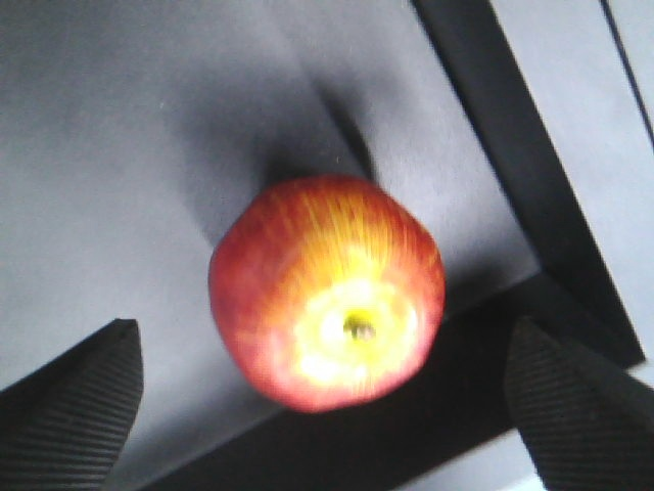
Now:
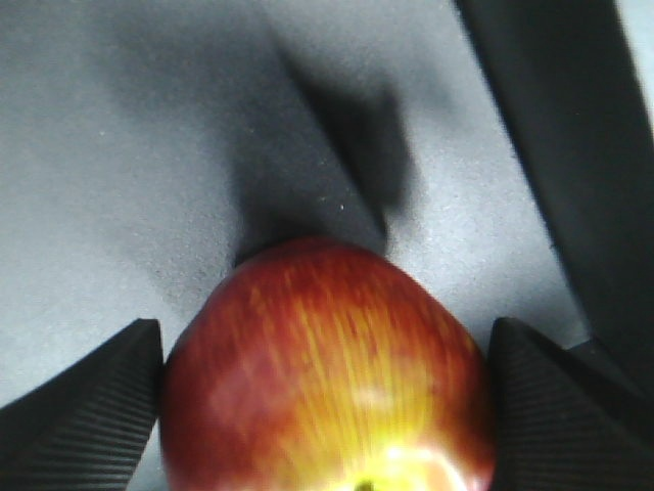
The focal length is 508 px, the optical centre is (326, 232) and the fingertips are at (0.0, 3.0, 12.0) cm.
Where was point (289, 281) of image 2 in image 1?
[296, 186]
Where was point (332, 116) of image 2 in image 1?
[336, 103]
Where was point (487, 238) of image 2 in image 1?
[451, 183]
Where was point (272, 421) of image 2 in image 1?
[287, 260]
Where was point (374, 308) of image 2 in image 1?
[353, 194]
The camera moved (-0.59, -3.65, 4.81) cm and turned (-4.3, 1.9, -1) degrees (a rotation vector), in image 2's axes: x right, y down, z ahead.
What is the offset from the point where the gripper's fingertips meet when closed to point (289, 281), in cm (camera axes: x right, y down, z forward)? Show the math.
Same point in image 1: (296, 186)
Lens distortion: small
Without the rotation = (296, 186) rotated by (4.3, -1.9, 1) degrees = (280, 146)
Disparity in y = 146 - 281 = -135 px
Pixels from centre = 146 - 232 = -86 px
Depth = (focal length * move down - pixels from centre * move ahead) / disparity = (508 * (-3.65) - (-86) * 4.81) / (-135) = (-1854.2 - (-413.66)) / (-135) = -1440.54 / (-135) = 10.7 cm
Right of the camera = (x - centre x) * depth / focal length = (289 - 326) * 10.7 / 508 = -0.8 cm
Down from the camera = (y - centre y) * depth / focal length = (281 - 232) * 10.7 / 508 = 1.0 cm
Offset = (right, down, depth) - fingertips = (-0.8, 1.0, 10.7) - (0.0, 3.0, 12.0) = (-0.8, -2.0, -1.3) cm
Between the fingers? no
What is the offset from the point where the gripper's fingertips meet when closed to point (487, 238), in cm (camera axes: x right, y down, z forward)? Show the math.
Same point in image 1: (451, 183)
Lens distortion: small
Without the rotation = (451, 183) rotated by (4.3, -1.9, 1) degrees = (436, 147)
Disparity in y = 147 - 238 = -91 px
Pixels from centre = 147 - 232 = -85 px
Depth = (focal length * move down - pixels from centre * move ahead) / disparity = (508 * (-3.65) - (-85) * 4.81) / (-91) = (-1854.2 - (-408.85)) / (-91) = -1445.35 / (-91) = 15.9 cm
Right of the camera = (x - centre x) * depth / focal length = (487 - 326) * 15.9 / 508 = 5.0 cm
Down from the camera = (y - centre y) * depth / focal length = (238 - 232) * 15.9 / 508 = 0.2 cm
Offset = (right, down, depth) - fingertips = (5.0, 0.2, 15.9) - (0.0, 3.0, 12.0) = (5.0, -2.8, 3.9) cm
Between the fingers? no
